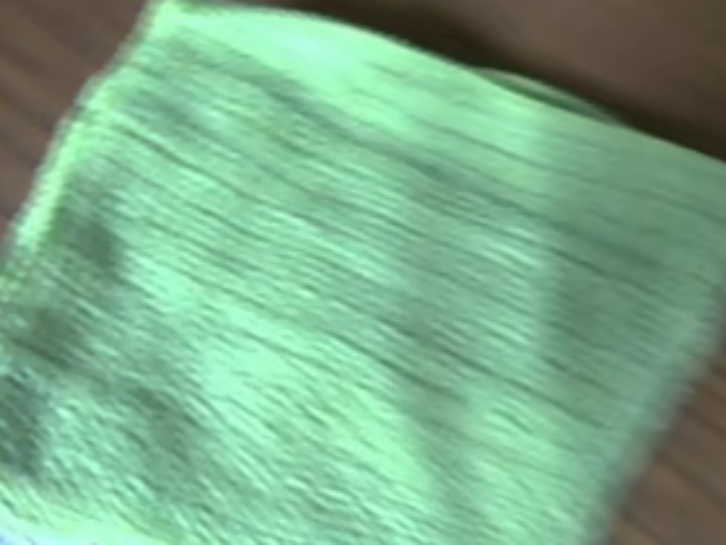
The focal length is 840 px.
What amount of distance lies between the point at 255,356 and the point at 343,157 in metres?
0.05

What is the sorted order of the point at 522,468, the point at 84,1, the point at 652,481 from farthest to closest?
1. the point at 84,1
2. the point at 652,481
3. the point at 522,468

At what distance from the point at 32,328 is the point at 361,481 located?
74 millimetres

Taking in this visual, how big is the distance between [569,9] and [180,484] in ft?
0.49

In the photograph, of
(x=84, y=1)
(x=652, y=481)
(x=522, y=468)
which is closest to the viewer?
(x=522, y=468)

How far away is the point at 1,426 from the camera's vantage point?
18.0cm

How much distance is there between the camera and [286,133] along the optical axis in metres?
0.20

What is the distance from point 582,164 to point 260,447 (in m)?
0.10

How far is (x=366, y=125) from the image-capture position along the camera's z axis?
0.666ft

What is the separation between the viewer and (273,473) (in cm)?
18.5

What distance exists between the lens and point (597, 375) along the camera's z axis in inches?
7.20

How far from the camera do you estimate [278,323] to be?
0.19 meters

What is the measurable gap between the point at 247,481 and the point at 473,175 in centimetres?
8.6

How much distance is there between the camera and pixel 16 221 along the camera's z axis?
24.3 centimetres

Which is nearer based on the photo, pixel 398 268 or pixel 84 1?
pixel 398 268

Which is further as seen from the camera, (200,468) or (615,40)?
(615,40)

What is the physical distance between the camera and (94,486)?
0.596 ft

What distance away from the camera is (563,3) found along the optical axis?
21.9cm

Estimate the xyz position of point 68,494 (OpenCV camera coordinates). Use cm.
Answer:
(-5.8, 4.5, 18.1)

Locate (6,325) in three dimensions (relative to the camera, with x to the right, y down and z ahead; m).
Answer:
(-0.070, 0.011, 0.184)

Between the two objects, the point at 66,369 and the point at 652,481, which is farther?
the point at 652,481

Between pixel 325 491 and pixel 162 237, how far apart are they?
66mm

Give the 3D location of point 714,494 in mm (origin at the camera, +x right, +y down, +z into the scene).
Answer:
(95, 60, 213)
